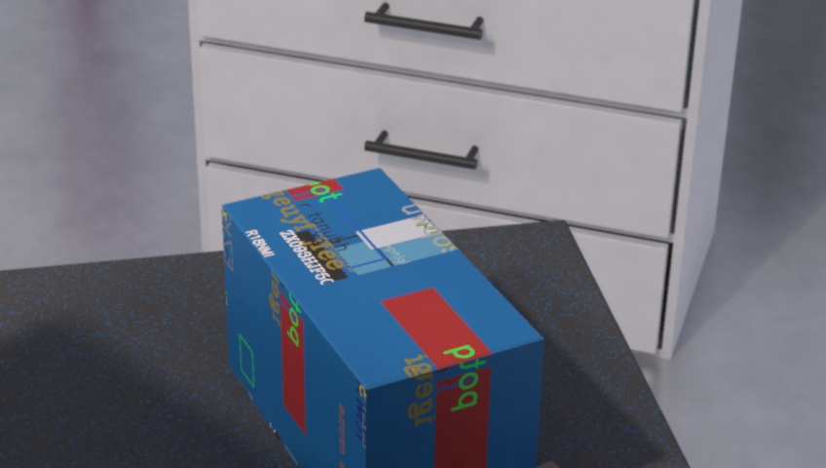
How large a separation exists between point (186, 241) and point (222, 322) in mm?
1313

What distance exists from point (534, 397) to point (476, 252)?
0.604ft

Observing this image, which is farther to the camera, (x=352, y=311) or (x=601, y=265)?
(x=601, y=265)

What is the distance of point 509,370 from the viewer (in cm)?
61.2

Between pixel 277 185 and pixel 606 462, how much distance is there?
125.0cm

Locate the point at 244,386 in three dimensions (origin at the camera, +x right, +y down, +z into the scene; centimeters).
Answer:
(-6.7, 6.0, 71.1)

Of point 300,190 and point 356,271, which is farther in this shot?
point 300,190

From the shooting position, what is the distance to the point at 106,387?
0.712 meters

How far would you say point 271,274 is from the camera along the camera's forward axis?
2.125ft

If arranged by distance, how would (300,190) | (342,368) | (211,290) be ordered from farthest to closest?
(211,290)
(300,190)
(342,368)

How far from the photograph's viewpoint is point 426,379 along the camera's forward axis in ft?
1.956

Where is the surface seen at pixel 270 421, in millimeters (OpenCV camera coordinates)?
(-55, 72, 690)

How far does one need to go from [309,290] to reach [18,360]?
0.516 ft

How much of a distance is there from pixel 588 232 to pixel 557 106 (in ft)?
0.477

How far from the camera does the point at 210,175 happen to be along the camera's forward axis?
1.920 m

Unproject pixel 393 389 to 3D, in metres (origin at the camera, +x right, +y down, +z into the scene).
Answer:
(-0.007, 0.051, 0.591)

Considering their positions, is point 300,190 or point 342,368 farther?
point 300,190

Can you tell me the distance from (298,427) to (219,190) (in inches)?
50.54

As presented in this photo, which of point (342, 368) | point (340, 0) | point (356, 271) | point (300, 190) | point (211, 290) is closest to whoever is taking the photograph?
point (342, 368)

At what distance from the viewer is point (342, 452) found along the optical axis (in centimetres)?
62.2

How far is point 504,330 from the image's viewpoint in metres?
0.615

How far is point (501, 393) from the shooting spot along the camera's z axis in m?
0.615

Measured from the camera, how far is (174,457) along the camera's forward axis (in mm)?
676
